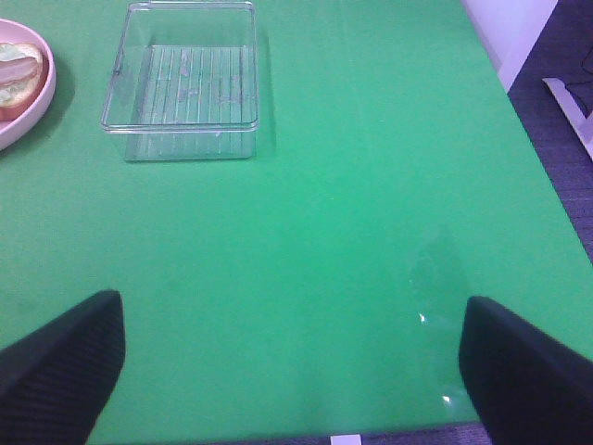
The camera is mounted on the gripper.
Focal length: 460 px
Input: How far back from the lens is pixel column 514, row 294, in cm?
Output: around 36.7 cm
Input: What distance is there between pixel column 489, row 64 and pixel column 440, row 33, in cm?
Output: around 7.2 cm
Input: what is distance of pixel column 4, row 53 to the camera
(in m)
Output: around 0.458 m
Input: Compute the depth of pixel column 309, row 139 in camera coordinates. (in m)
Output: around 0.453 m
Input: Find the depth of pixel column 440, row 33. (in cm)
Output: around 56.5 cm
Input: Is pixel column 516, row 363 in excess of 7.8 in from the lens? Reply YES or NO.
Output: NO
